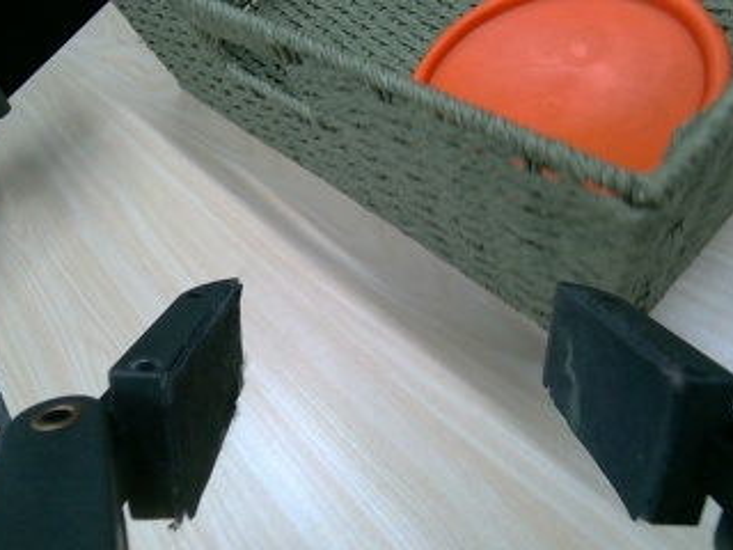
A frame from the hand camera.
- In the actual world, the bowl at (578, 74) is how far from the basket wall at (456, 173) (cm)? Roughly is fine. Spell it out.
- Thirteen centimetres.
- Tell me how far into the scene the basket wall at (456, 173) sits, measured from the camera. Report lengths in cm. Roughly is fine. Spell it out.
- Seventeen centimetres.
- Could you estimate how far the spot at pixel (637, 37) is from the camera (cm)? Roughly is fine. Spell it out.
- Twenty-five centimetres.
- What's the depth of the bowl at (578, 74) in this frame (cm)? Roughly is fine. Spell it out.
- Twenty-six centimetres.
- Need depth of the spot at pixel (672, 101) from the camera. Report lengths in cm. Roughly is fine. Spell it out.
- Twenty-three centimetres.
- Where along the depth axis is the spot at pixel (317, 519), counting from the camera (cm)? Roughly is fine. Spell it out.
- Twenty-two centimetres.
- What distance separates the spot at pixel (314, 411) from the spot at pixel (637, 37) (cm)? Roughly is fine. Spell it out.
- Twenty-five centimetres.
